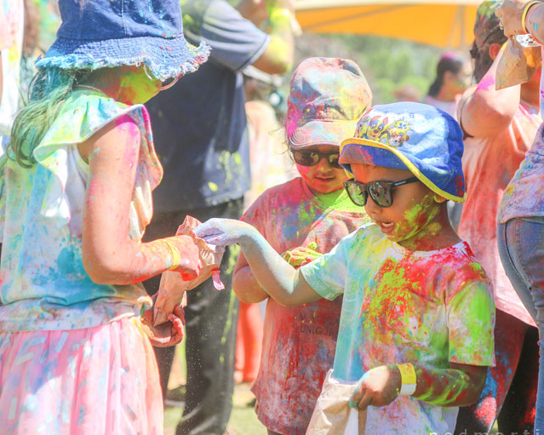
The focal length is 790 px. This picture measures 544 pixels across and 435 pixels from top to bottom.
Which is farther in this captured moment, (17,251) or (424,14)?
(424,14)

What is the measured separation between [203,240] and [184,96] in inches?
62.8

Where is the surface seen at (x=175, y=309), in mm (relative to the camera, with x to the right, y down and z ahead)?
(-298, 285, 2463)

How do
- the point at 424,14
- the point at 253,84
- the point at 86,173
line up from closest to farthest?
1. the point at 86,173
2. the point at 253,84
3. the point at 424,14

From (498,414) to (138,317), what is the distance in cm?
148

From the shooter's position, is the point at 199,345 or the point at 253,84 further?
the point at 253,84

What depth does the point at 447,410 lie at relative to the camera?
2205 mm

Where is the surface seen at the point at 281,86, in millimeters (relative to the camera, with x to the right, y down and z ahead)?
(82, -1146, 6899)

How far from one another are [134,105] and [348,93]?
911 mm

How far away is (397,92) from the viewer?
1201cm

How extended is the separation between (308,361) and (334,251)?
457 millimetres

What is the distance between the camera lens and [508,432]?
118 inches

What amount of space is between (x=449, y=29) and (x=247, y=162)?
17.9ft

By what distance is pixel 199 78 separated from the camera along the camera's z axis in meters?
3.75

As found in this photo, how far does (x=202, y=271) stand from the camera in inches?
90.8

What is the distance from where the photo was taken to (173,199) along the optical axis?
3.74 meters

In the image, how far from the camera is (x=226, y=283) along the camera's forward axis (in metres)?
3.79

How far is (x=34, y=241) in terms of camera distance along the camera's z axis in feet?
6.99

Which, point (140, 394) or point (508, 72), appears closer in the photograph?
point (140, 394)

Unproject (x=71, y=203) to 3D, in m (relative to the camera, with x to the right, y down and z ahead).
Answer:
(-0.53, -0.04, 2.10)

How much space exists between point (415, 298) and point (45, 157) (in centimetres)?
107

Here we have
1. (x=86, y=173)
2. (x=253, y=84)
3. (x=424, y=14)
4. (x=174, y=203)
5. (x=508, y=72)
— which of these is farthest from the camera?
(x=424, y=14)

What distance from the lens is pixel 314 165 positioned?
2.77m
